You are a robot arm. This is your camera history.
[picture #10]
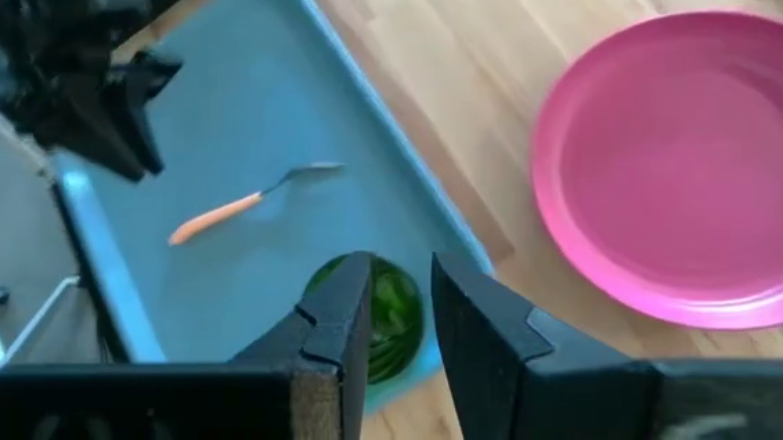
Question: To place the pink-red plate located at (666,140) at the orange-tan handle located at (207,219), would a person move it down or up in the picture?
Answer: down

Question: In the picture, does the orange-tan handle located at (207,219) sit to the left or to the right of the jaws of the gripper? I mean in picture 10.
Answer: left

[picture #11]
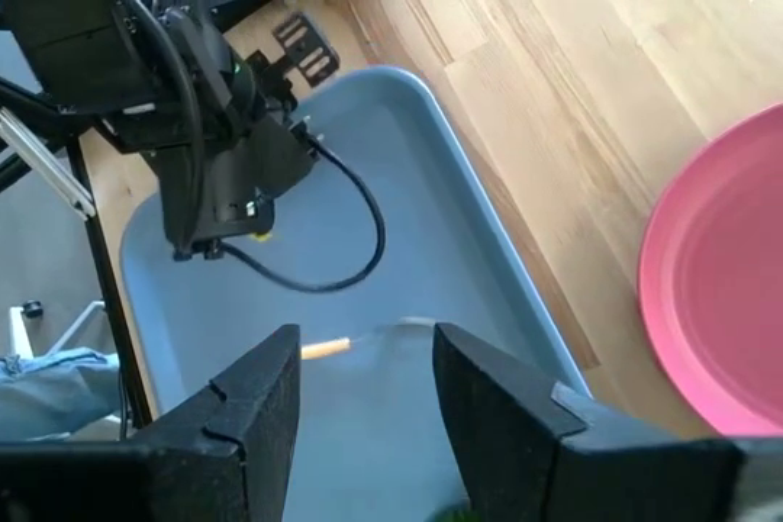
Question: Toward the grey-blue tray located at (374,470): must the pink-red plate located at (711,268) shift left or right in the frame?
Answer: left

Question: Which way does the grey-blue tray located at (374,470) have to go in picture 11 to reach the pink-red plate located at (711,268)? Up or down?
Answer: up

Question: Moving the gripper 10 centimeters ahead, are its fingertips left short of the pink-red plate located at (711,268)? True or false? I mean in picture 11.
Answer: true

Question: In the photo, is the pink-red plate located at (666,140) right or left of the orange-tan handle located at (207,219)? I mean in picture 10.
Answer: right

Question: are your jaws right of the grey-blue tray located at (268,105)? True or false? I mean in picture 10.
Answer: true

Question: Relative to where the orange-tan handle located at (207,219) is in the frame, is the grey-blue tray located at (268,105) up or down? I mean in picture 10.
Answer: up

